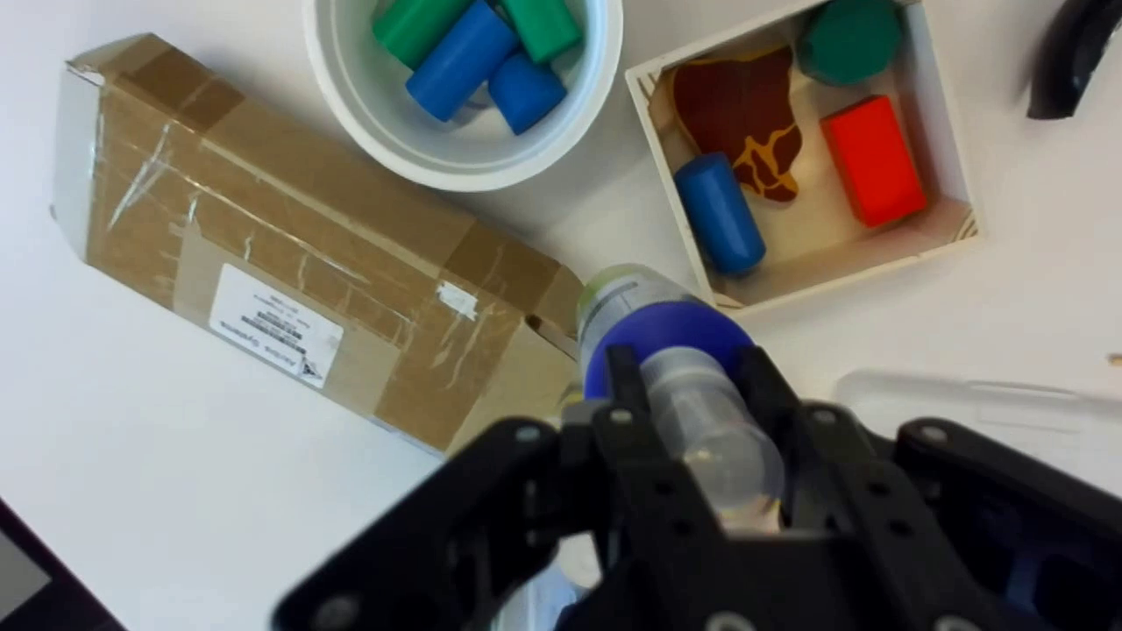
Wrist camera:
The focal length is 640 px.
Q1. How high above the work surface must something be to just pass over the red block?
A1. 1.9 cm.

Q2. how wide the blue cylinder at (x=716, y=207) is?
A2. 3.0 cm.

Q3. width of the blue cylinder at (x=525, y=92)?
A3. 3.4 cm.

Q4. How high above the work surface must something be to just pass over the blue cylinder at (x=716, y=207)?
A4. 3.4 cm.

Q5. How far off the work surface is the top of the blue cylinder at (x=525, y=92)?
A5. 3.1 cm.

